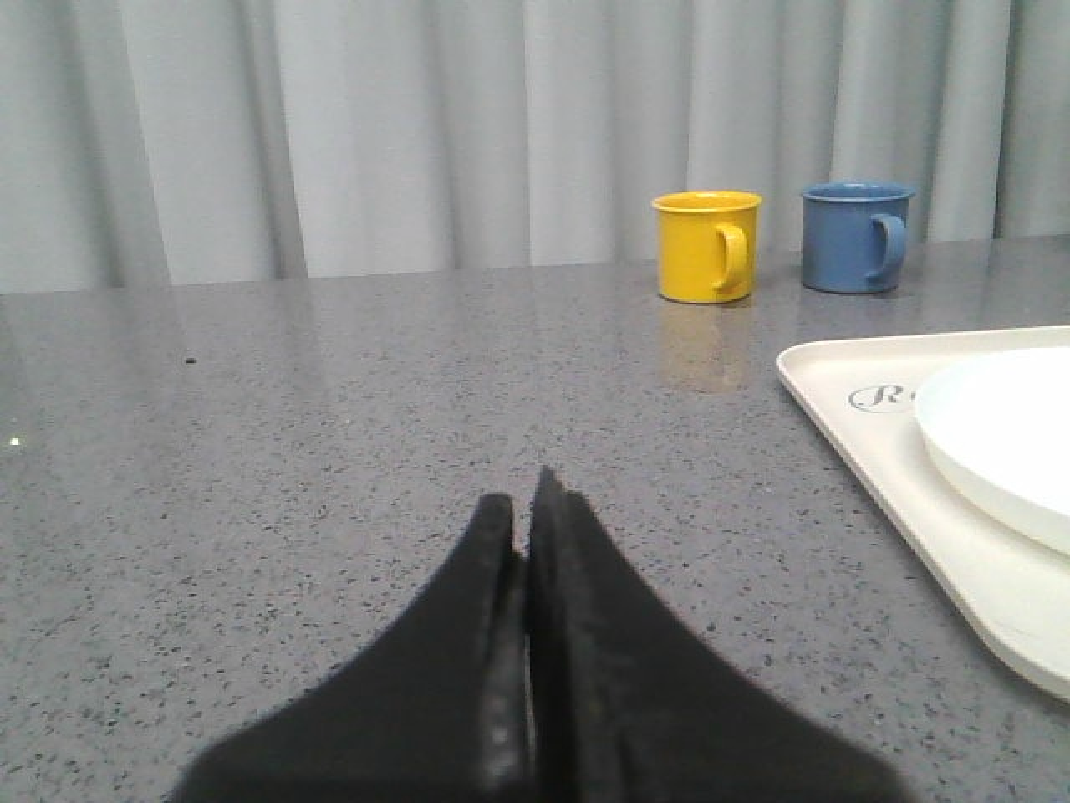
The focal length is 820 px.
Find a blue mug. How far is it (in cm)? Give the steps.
Position in the image: (853, 236)
Opposite edges: (803, 238), (906, 238)
Apparent span = 906 - 803 = 103 px
Actual span ~ 7.1 cm
Depth = focal length * actual span / apparent span = 820 * 7.1 / 103 = 56.5 cm
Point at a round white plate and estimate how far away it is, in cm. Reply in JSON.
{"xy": [1003, 434], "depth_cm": 35.2}
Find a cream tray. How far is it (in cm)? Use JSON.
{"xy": [871, 444], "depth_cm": 35.5}
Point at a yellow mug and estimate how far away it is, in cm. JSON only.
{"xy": [708, 246], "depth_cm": 56.5}
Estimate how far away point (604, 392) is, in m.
0.44
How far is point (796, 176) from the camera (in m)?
0.73
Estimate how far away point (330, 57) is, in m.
0.67
